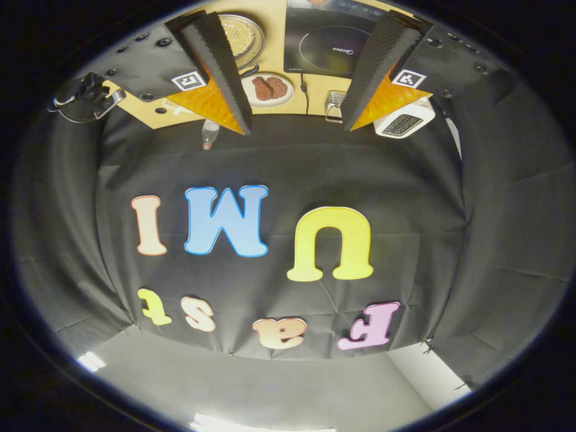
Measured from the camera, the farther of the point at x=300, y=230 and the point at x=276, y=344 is the point at x=276, y=344.
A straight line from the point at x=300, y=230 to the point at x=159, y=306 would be 0.99 m long.
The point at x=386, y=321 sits 0.78 m from the camera.
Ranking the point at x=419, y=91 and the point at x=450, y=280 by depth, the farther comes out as the point at x=450, y=280.
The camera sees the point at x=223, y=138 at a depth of 0.73 m.
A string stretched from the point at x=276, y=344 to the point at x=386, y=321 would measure 0.63 m.
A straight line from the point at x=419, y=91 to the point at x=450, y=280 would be 1.10 m long.
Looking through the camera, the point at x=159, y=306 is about 0.83 m away.
